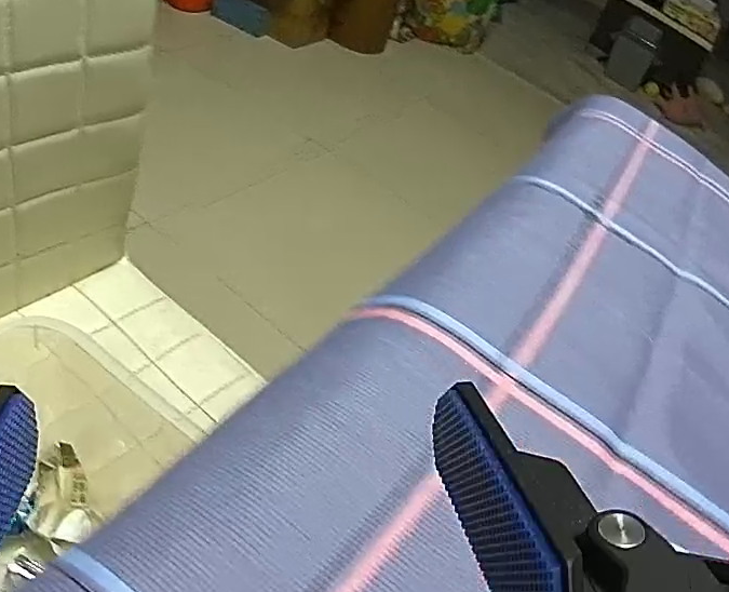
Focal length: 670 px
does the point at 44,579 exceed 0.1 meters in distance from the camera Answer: yes
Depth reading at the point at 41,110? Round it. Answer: about 0.4 meters
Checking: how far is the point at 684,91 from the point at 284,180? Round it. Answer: about 2.4 meters
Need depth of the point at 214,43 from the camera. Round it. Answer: about 2.0 meters
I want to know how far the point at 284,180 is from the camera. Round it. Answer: about 1.6 meters
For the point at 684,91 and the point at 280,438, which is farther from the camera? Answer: the point at 684,91
